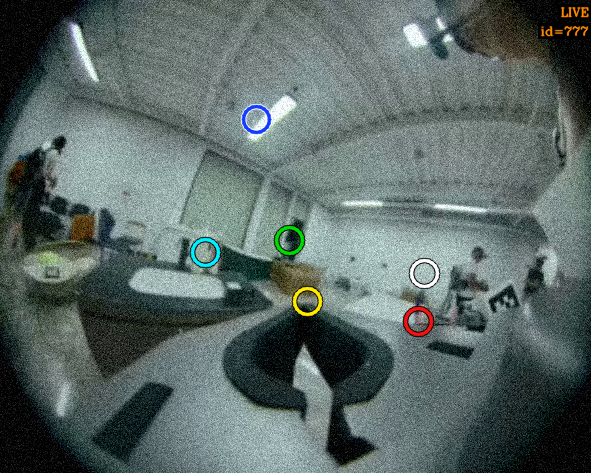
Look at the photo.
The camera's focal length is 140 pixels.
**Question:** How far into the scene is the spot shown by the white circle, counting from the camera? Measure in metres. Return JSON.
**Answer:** {"result_m": 3.1}

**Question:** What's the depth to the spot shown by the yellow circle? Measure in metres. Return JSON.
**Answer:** {"result_m": 2.7}

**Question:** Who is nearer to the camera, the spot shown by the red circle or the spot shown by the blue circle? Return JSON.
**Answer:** {"result": "spot shown by the red circle"}

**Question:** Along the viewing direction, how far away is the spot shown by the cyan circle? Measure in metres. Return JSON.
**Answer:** {"result_m": 0.7}

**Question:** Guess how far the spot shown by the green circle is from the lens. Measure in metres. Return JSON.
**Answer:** {"result_m": 4.8}

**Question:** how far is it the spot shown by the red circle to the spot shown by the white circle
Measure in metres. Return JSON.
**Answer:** {"result_m": 3.3}

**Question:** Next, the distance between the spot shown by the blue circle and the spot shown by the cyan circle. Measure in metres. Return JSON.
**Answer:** {"result_m": 2.5}

